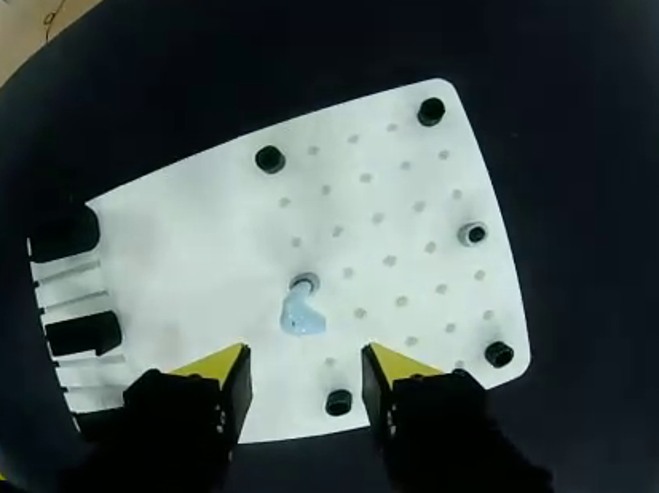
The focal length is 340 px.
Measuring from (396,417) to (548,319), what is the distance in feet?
0.412

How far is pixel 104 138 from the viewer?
17.5 centimetres

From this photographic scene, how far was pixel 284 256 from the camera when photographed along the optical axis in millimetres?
158

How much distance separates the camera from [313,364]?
157 millimetres

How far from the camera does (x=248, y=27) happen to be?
0.546ft

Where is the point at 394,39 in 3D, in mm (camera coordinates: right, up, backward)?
(37, 114, -159)

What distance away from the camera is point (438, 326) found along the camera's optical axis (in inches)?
5.97

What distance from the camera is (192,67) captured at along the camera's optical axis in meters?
0.169

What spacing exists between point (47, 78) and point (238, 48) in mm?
190

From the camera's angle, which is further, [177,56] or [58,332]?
[177,56]

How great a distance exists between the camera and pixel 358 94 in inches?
6.33

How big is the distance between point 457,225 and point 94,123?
0.231 metres

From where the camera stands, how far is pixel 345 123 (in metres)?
0.156

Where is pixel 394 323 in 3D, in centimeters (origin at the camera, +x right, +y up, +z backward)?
(3.1, -3.6, -15.4)

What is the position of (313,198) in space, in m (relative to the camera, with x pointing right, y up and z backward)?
(-0.007, 0.022, -0.157)

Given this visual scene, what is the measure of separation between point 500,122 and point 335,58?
9.5cm

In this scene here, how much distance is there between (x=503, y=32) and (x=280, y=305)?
20.2 centimetres

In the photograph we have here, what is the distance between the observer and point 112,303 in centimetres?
16.8

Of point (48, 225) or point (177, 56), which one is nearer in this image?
point (48, 225)

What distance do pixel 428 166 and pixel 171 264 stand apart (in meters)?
0.138
